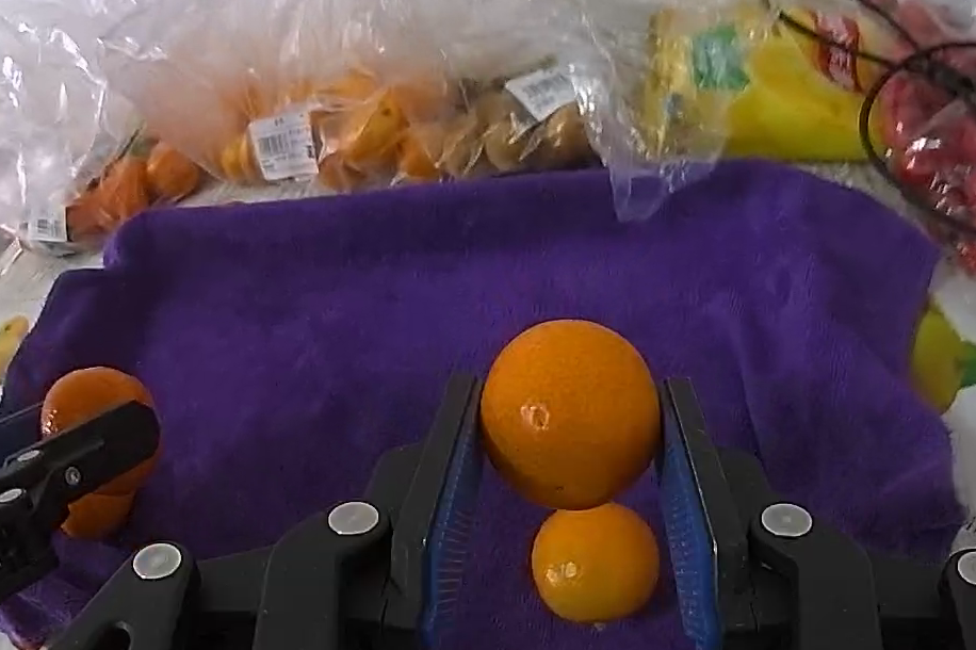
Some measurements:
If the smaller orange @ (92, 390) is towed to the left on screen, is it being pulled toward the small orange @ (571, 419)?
no
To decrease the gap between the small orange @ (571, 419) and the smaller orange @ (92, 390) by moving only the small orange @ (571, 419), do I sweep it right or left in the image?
left
